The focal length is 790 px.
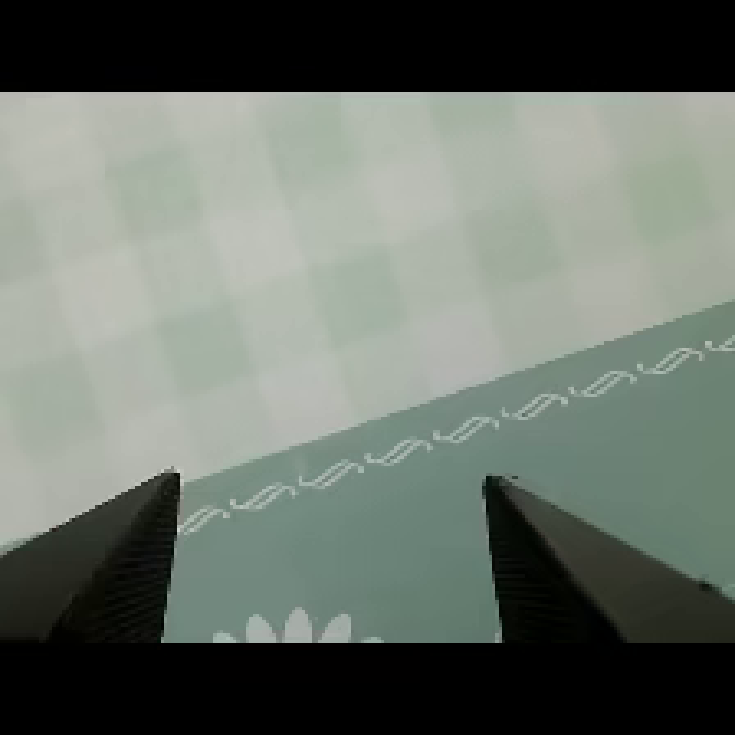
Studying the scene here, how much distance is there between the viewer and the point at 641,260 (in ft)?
1.235

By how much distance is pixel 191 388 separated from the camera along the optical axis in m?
0.375

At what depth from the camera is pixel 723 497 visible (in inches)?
15.08

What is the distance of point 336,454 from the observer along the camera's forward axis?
37.8cm

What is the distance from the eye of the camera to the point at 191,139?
369 millimetres

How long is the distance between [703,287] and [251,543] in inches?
9.83

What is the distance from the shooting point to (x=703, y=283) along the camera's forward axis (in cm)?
37.8

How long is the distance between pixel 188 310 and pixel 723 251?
0.842 ft

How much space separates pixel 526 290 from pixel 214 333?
5.89 inches

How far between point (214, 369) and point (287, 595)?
0.115 m

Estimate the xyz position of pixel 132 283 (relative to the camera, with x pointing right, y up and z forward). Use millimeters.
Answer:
(-99, 46, 372)

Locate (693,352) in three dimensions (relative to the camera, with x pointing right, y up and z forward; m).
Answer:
(0.169, 0.013, 0.379)

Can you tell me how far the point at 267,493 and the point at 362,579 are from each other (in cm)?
6.2

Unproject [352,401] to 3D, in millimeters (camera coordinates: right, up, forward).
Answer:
(5, -10, 377)

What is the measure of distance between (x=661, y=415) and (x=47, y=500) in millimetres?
298

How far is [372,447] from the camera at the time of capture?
37.8 centimetres

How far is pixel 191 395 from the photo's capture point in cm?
37.5

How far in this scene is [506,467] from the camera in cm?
38.0
